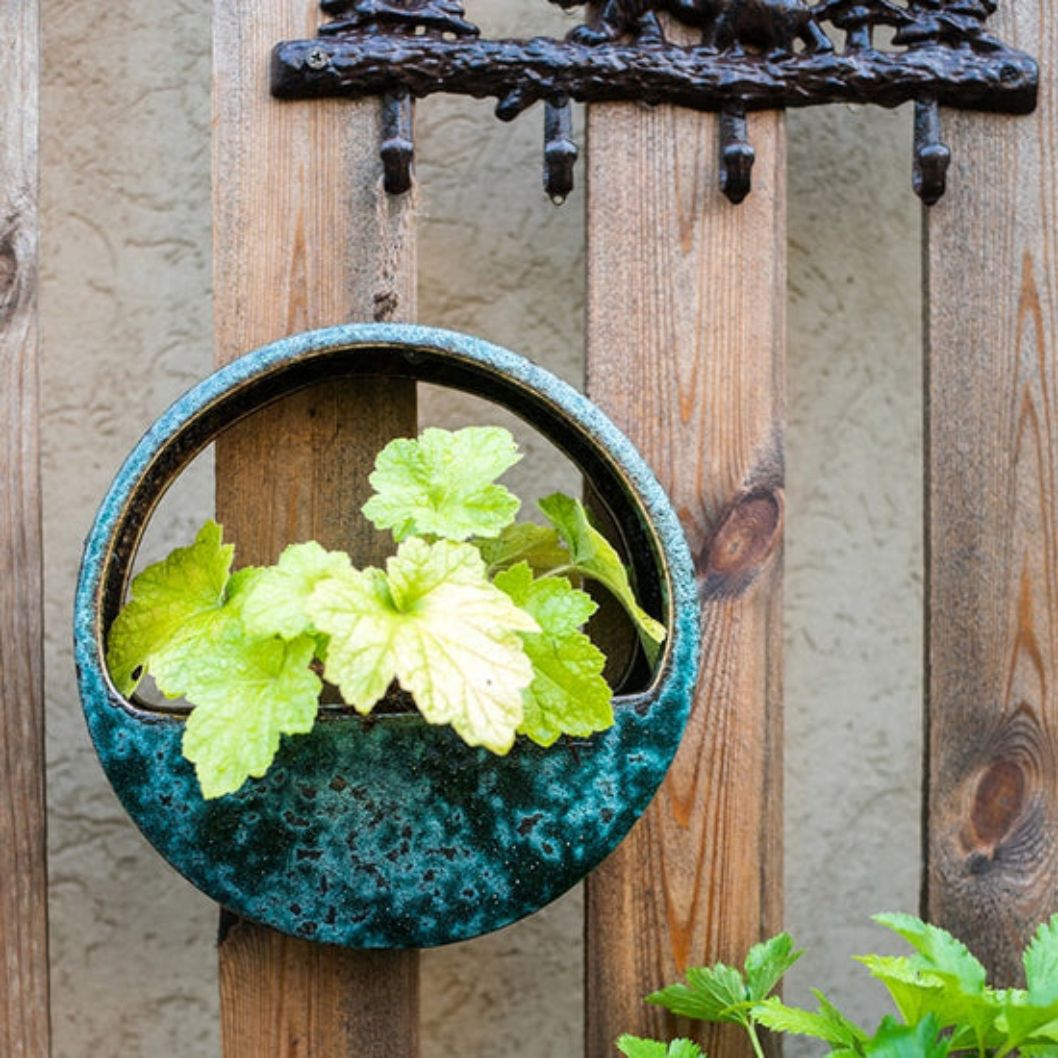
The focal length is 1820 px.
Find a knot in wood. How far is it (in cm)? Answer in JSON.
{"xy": [743, 545], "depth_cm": 94.9}
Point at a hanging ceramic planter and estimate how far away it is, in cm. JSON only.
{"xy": [393, 776], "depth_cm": 84.3}
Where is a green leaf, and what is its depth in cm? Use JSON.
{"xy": [429, 639], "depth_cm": 71.4}
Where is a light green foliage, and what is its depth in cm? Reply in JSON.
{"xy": [385, 620], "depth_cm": 72.3}
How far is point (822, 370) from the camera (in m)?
1.108
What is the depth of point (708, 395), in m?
0.954
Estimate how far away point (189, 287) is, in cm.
107.2
